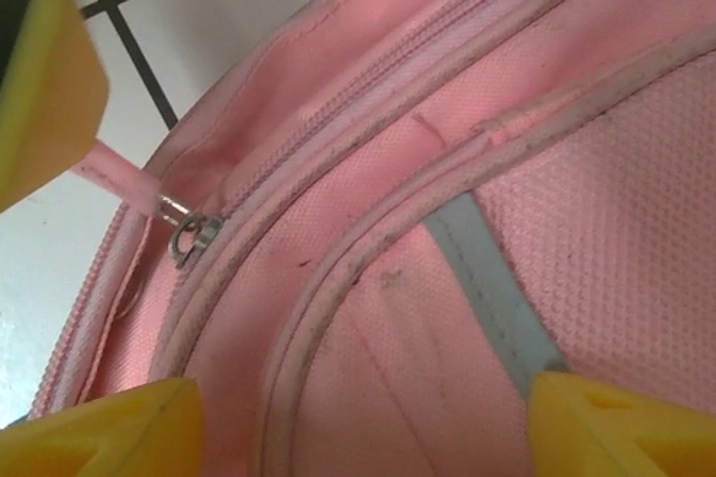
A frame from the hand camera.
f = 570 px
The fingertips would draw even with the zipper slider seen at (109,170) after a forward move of 1.2 inches.
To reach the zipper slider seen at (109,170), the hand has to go left.
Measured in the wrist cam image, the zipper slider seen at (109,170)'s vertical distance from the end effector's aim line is 1.1 inches up.
